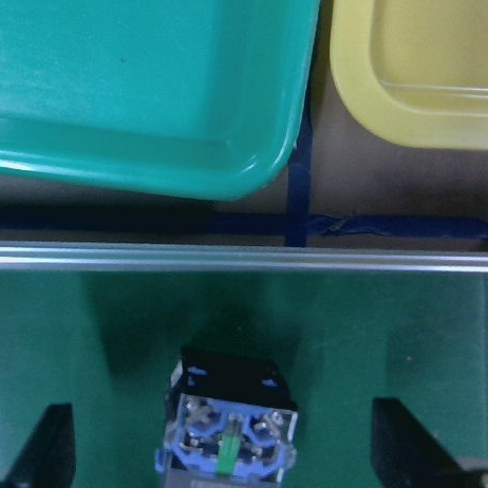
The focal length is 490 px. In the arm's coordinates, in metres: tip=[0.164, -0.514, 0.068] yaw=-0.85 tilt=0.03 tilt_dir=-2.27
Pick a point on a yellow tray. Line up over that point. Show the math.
Yellow tray: pixel (426, 50)
Going straight down, the gripper lands at: (218, 411)
Error right in the image ≈ 0.091 m
Error up in the image ≈ 0.124 m
Image right, in the arm's axes = (cos(yaw), sin(yaw)) = (cos(-0.85), sin(-0.85)) = (0.660, -0.751)
Image up, in the arm's axes = (-sin(yaw), cos(yaw)) = (0.751, 0.660)
Move = error right · image right + error up · image up = 0.091 · (0.660, -0.751) + 0.124 · (0.751, 0.660) = (0.153, 0.013) m
New position = tip + move = (0.164, -0.514) + (0.153, 0.013) = (0.317, -0.501) m
Distance to move = √(0.153² + 0.013²) = 0.154 m
Lined up before moving (within 0.02 m)? 0.154 ≥ 0.02, so no
